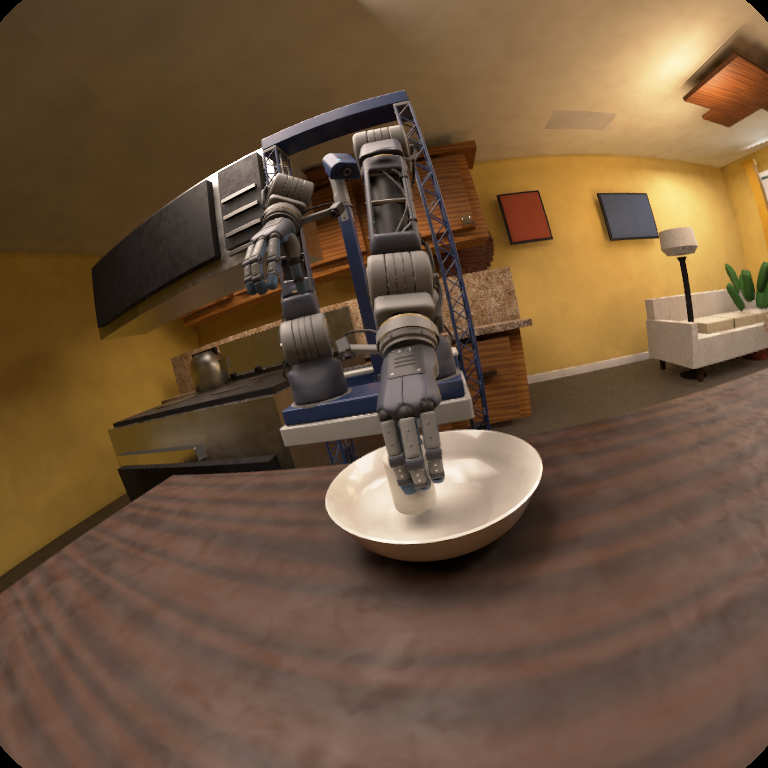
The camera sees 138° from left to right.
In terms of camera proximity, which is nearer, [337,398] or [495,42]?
[337,398]

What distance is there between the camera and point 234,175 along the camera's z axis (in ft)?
3.695

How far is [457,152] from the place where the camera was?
2.799 metres

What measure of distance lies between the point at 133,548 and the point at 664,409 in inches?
33.28

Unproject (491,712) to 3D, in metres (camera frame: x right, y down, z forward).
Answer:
(0.059, 0.181, 0.100)

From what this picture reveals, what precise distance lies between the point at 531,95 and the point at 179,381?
531.0cm

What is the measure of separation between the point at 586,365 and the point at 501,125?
3.246 meters

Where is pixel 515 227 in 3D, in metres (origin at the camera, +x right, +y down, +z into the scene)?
(1.685, -2.005, 3.501)

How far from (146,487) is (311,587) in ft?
6.078

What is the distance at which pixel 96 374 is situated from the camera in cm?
280.0

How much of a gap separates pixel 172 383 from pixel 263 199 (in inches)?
188.61

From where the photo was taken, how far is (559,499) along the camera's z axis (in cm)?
28.2

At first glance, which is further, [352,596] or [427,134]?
[427,134]

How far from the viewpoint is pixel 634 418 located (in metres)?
0.388

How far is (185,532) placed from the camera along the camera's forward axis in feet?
1.183

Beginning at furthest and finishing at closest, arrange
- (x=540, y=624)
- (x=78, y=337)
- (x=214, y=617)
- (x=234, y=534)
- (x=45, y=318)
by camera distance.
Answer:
(x=78, y=337) → (x=45, y=318) → (x=234, y=534) → (x=214, y=617) → (x=540, y=624)

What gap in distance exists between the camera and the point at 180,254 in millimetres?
1254

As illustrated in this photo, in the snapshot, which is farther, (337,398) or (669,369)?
(669,369)

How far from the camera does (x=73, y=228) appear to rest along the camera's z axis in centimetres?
197.8

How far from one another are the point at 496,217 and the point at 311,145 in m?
3.440

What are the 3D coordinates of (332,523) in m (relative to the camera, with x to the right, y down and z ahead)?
(-0.061, 0.164, 0.347)

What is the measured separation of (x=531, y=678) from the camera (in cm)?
11.4

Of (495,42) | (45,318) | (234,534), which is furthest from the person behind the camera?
(45,318)
